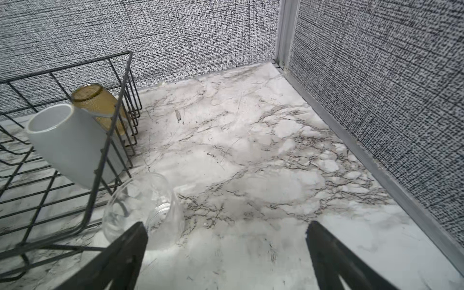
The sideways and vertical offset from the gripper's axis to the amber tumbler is nine inches to the left and one inch up.
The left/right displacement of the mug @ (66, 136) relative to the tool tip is seven inches to the left.
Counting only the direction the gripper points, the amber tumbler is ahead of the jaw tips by eight inches.
